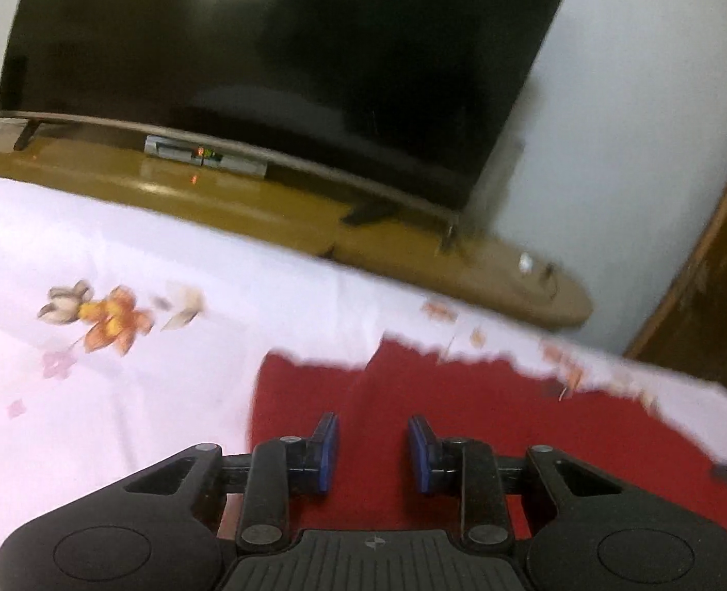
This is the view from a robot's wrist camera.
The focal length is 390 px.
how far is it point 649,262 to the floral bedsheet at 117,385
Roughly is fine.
1520 millimetres
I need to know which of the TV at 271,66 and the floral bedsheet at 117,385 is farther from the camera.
the TV
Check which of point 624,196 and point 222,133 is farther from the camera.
point 624,196
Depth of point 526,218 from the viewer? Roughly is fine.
1058 millimetres
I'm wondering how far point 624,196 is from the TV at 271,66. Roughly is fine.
1088 millimetres
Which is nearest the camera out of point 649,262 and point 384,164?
point 384,164
